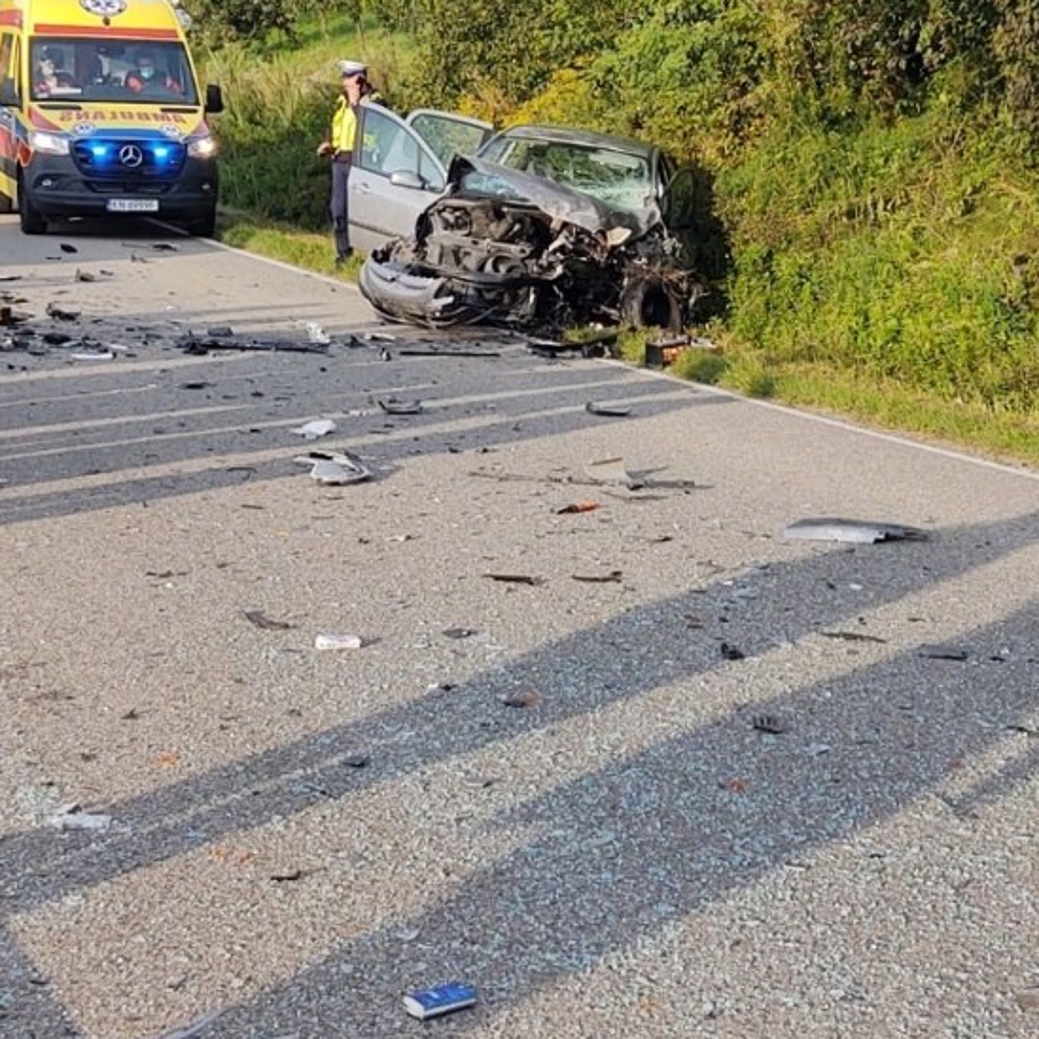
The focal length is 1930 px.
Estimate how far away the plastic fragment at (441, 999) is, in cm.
426.6
